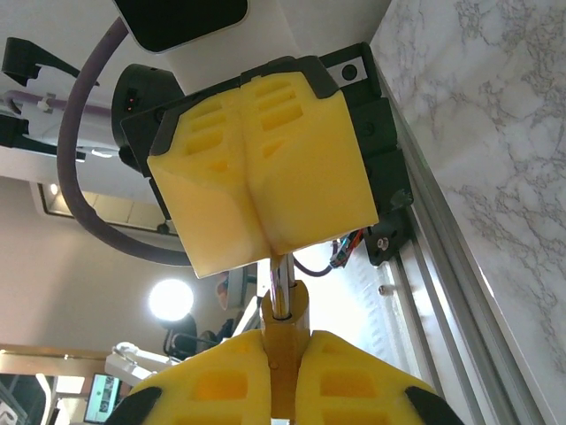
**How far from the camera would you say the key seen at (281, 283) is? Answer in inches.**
3.2 inches

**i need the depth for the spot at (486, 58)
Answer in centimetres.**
29.5 centimetres

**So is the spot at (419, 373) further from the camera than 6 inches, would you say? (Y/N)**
Y

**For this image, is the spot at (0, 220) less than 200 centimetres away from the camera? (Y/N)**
N

